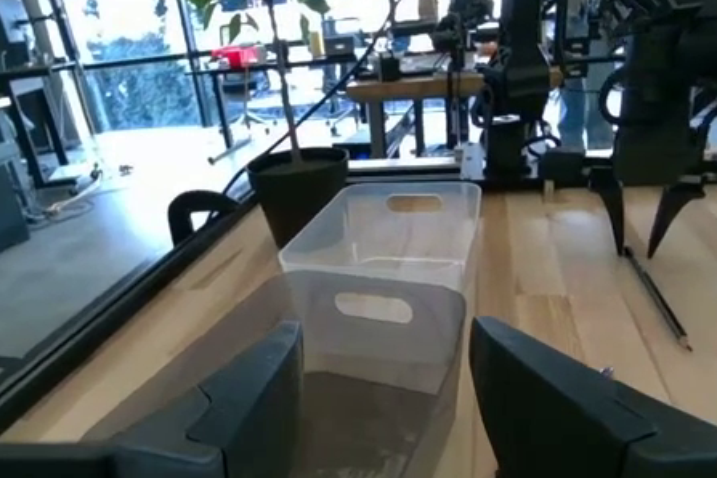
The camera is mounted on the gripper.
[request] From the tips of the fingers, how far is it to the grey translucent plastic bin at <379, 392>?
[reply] Right now, the grey translucent plastic bin at <379, 392> is 10.7 inches from the gripper tips.
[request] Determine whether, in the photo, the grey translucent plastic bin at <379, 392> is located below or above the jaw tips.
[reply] In the photo, the grey translucent plastic bin at <379, 392> is below the jaw tips.
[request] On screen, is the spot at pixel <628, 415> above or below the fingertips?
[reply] In the camera image, the spot at pixel <628, 415> is below the fingertips.
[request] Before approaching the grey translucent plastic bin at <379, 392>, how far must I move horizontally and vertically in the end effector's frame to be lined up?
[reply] The in-plane displacement from the gripper axis to the grey translucent plastic bin at <379, 392> amounts to 0.8 inches to the right and 6.5 inches down.
